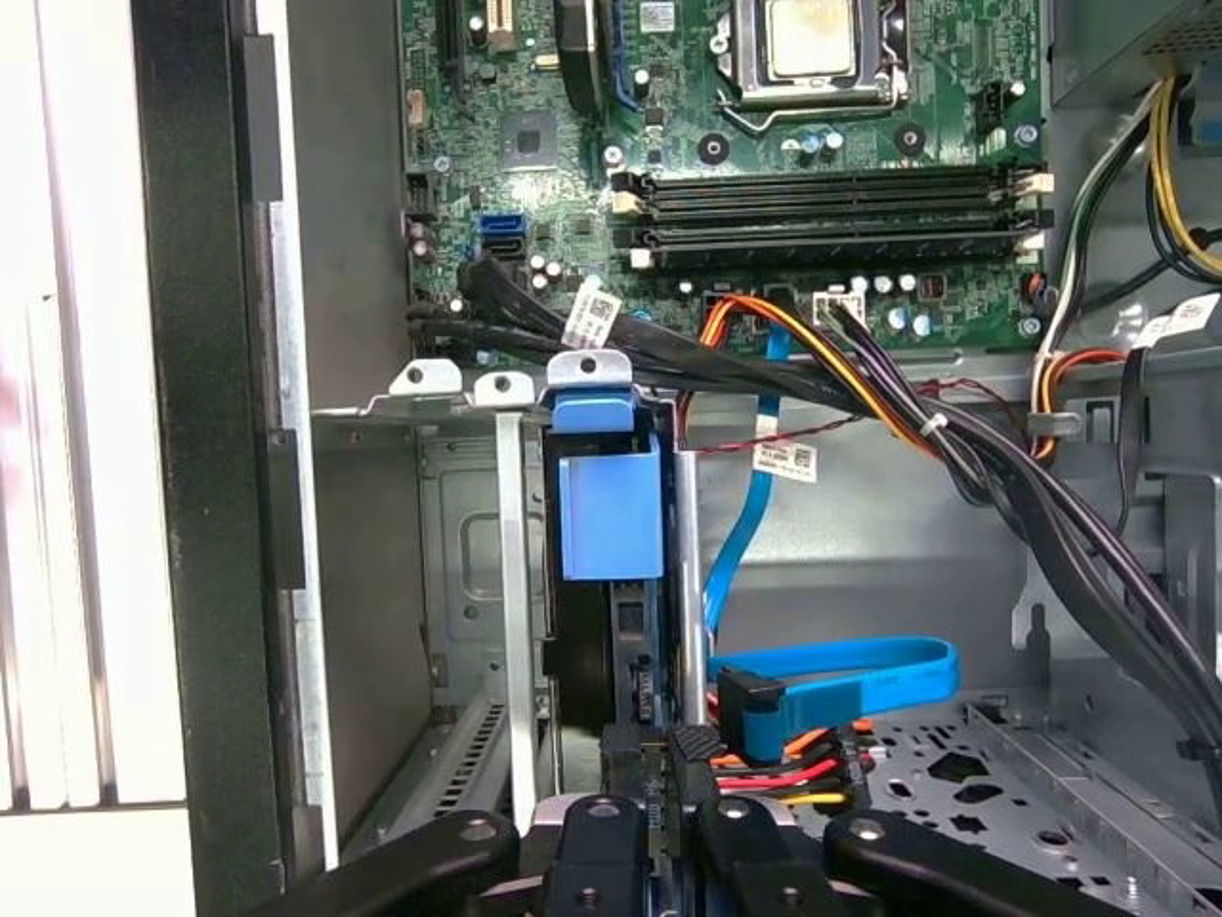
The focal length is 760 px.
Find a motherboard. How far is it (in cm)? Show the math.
Pixel: (804, 153)
Endpoints: (405, 174), (1047, 174)
Apparent span = 1047 - 405 = 642 px
Actual span: about 23.7 cm
Depth = focal length * actual span / apparent span = 760 * 23.7 / 642 = 28.1 cm
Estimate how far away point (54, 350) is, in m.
0.325
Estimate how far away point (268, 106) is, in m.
0.146
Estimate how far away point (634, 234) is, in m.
0.284
